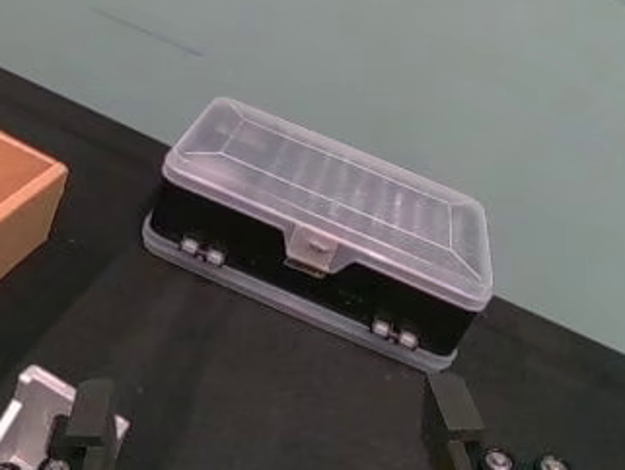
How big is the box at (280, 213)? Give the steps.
True span ≈ 15.1 cm
Endpoints: (163, 163), (487, 301)
Apparent span = √((487 − 163)² + (301 − 163)²) = 352 px
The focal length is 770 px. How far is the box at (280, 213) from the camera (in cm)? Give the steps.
Depth = focal length × true span / apparent span = 770 × 15.1 / 352 = 33.0 cm
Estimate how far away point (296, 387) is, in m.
0.31
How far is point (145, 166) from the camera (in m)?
0.43
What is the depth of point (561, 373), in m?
0.38
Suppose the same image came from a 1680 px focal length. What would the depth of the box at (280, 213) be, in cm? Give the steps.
Depth = focal length × true span / apparent span = 1680 × 15.1 / 352 = 72.1 cm
